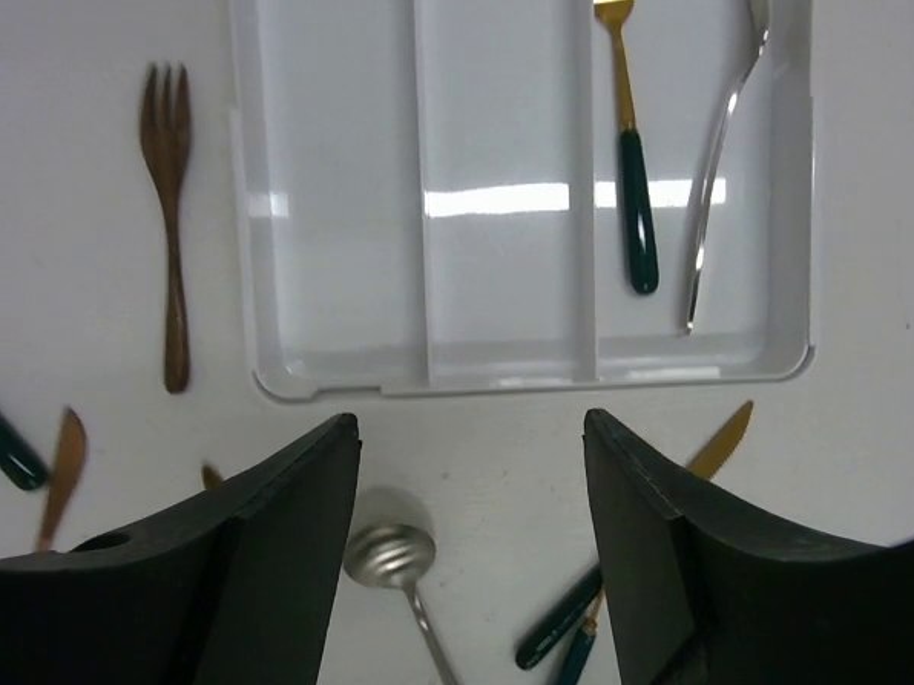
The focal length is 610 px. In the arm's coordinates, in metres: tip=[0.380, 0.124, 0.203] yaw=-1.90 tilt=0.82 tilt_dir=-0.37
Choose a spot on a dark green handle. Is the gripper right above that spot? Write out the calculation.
Dark green handle: at (637, 212)
Spot straight below the gripper: (468, 365)
Gap right in the picture ≈ 0.086 m
Gap up in the picture ≈ 0.077 m
Picture right, in the arm's axes = (cos(yaw), sin(yaw)) = (cos(-1.90), sin(-1.90)) = (-0.323, -0.946)
Picture up, in the arm's axes = (-sin(yaw), cos(yaw)) = (0.946, -0.323)
Move = gap right * picture right + gap up * picture up = 0.086 * (-0.323, -0.946) + 0.077 * (0.946, -0.323) = (0.045, -0.106) m
New position = tip + move = (0.380, 0.124) + (0.045, -0.106) = (0.425, 0.018) m
Length of the move = sqrt(0.045^2 + (-0.106)^2) = 0.115 m
Lined up (within 0.02 m)? 0.115 >= 0.02, so no
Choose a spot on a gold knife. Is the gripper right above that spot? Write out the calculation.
Gold knife: at (709, 460)
Spot straight below the gripper: (468, 365)
Gap right in the picture ≈ 0.133 m
Gap up in the picture ≈ -0.055 m
Picture right, in the arm's axes = (cos(yaw), sin(yaw)) = (cos(-1.90), sin(-1.90)) = (-0.323, -0.946)
Picture up, in the arm's axes = (-sin(yaw), cos(yaw)) = (0.946, -0.323)
Move = gap right * picture right + gap up * picture up = 0.133 * (-0.323, -0.946) + (-0.055) * (0.946, -0.323) = (-0.095, -0.108) m
New position = tip + move = (0.380, 0.124) + (-0.095, -0.108) = (0.285, 0.016) m
Length of the move = sqrt((-0.095)^2 + (-0.108)^2) = 0.144 m
Lined up (within 0.02 m)? 0.144 >= 0.02, so no
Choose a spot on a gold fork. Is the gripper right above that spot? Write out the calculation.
Gold fork: at (167, 127)
Spot straight below the gripper: (468, 365)
Gap right in the picture ≈ -0.145 m
Gap up in the picture ≈ 0.119 m
Picture right, in the arm's axes = (cos(yaw), sin(yaw)) = (cos(-1.90), sin(-1.90)) = (-0.323, -0.946)
Picture up, in the arm's axes = (-sin(yaw), cos(yaw)) = (0.946, -0.323)
Move = gap right * picture right + gap up * picture up = -0.145 * (-0.323, -0.946) + 0.119 * (0.946, -0.323) = (0.159, 0.099) m
New position = tip + move = (0.380, 0.124) + (0.159, 0.099) = (0.539, 0.223) m
Length of the move = sqrt(0.159^2 + 0.099^2) = 0.187 m
Lined up (within 0.02 m)? 0.187 >= 0.02, so no
